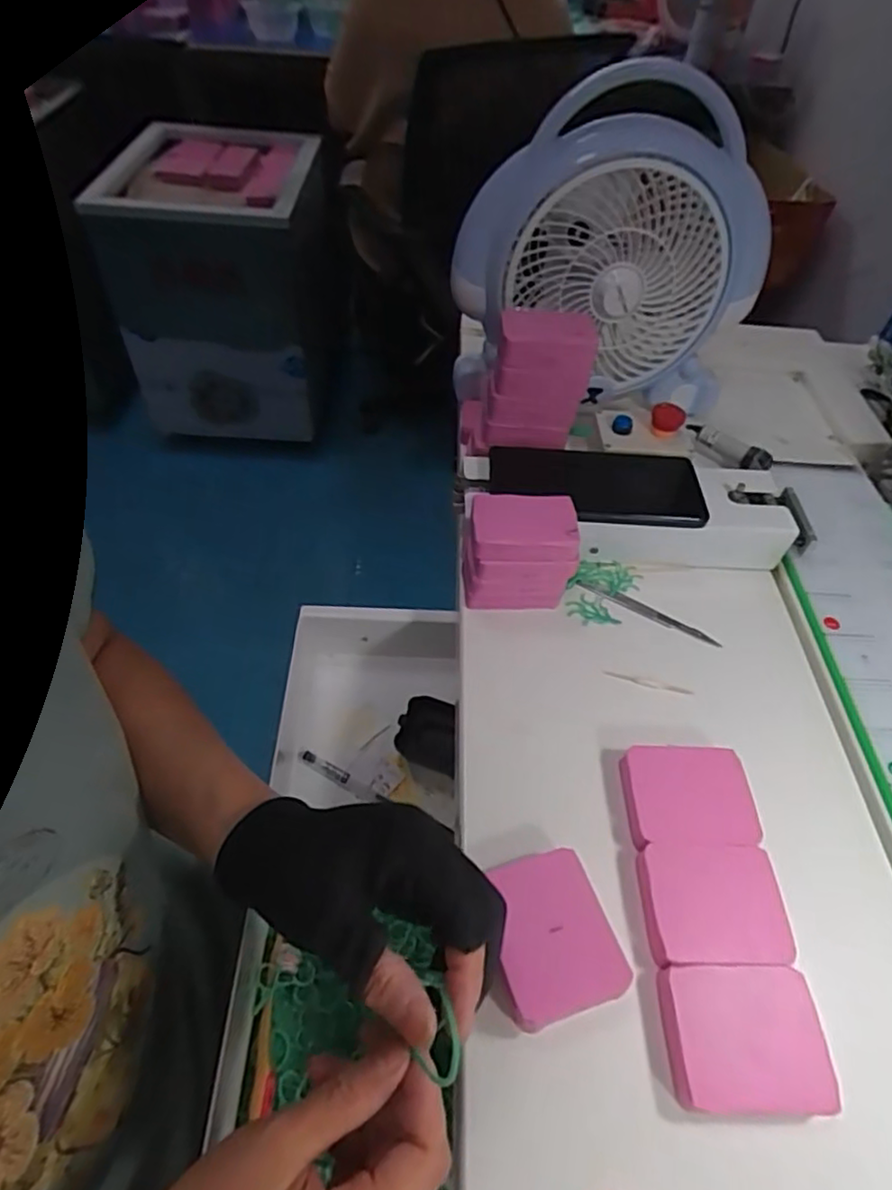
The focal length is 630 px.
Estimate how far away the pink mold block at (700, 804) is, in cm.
37.5
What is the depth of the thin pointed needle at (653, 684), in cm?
43.5
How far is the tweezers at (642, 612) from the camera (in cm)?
47.6
